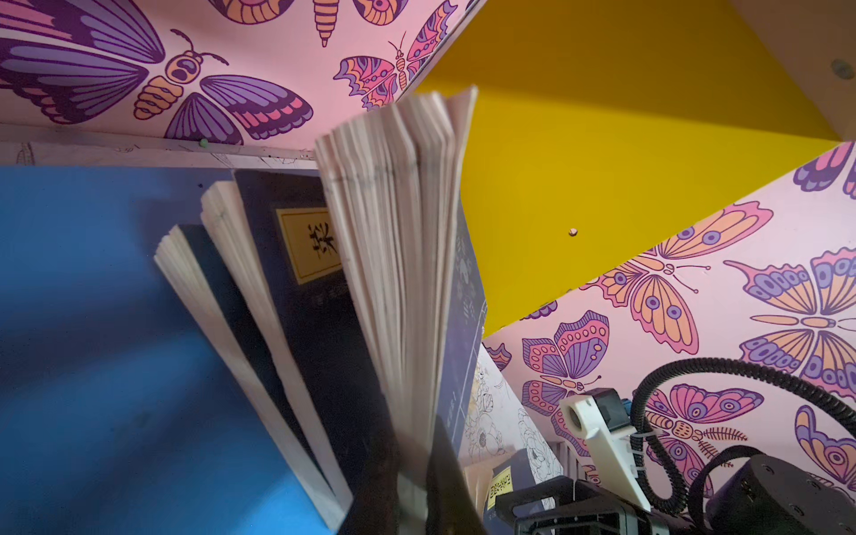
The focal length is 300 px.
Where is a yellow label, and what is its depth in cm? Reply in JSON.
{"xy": [304, 224], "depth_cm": 12.1}
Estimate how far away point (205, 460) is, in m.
0.11
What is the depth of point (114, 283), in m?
0.12
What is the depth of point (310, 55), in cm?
39.6
